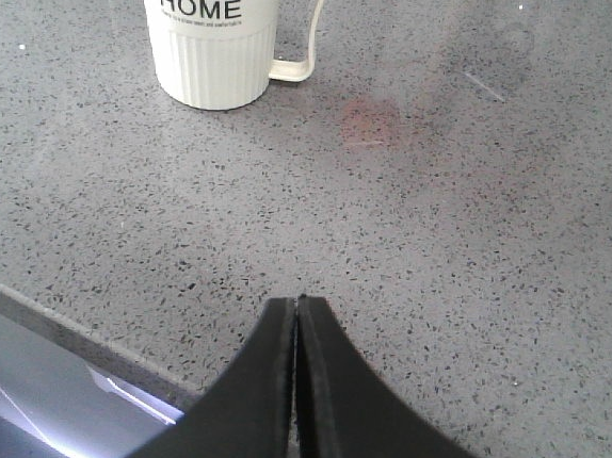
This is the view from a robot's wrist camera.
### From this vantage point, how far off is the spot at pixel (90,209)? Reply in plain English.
Around 0.271 m.

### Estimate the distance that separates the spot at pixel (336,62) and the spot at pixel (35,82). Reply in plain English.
It comes to 0.199 m.

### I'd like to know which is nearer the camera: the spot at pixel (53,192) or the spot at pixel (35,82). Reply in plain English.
The spot at pixel (53,192) is closer to the camera.

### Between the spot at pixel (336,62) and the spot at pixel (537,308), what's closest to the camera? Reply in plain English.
Closer: the spot at pixel (537,308)

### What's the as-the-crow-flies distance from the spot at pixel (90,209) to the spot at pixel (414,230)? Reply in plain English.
roughly 0.172 m

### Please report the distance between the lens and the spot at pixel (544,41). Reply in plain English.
0.423 m from the camera.

